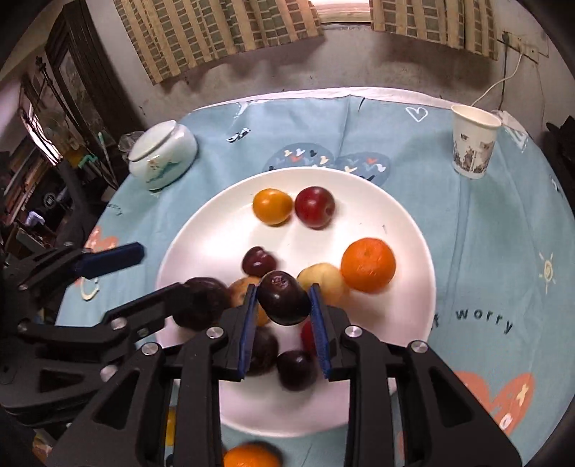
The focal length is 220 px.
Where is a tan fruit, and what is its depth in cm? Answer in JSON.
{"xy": [324, 274], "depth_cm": 15.4}
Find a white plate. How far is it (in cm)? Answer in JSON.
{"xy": [212, 244], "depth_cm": 23.7}
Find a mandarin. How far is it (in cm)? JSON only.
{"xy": [368, 261], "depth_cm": 15.3}
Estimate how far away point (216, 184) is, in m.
0.299
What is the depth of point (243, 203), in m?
0.248
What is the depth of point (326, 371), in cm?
6.4
